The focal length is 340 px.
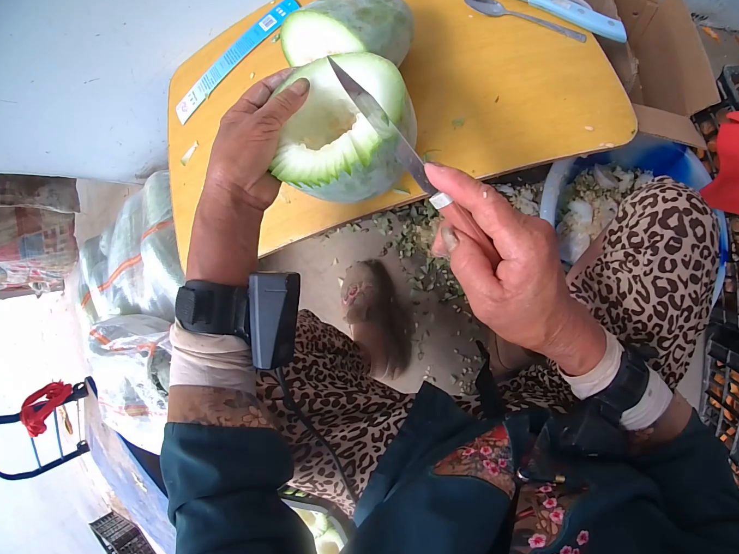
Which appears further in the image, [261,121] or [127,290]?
[127,290]

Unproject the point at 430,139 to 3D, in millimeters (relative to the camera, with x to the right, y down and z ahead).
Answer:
(58, -139, 313)

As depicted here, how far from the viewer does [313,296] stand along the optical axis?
0.711 m

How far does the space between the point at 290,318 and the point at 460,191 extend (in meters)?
0.143

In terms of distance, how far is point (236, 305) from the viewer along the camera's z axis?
0.759ft

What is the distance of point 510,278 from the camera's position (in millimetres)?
184

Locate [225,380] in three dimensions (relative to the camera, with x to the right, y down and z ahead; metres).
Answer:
(-0.106, 0.072, 0.219)

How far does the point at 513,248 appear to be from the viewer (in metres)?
0.173

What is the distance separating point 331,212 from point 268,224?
3.14 inches

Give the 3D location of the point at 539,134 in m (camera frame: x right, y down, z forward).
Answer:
(0.163, -0.144, 0.278)

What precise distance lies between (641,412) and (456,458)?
0.516 feet

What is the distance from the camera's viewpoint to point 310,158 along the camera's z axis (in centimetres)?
22.7

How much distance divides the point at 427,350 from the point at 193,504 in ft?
1.712

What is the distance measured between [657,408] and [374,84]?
0.337 meters

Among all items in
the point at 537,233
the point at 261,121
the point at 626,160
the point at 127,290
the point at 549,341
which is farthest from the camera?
the point at 127,290

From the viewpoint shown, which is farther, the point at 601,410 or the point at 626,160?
the point at 626,160

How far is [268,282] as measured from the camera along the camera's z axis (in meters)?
0.223

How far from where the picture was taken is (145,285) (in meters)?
0.574

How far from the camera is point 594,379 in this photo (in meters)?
0.193

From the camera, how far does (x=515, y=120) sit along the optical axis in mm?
285

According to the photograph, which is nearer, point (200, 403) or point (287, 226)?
point (200, 403)

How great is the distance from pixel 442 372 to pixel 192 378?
0.506m

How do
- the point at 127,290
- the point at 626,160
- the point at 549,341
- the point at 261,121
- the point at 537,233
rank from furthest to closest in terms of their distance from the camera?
the point at 127,290
the point at 626,160
the point at 261,121
the point at 549,341
the point at 537,233
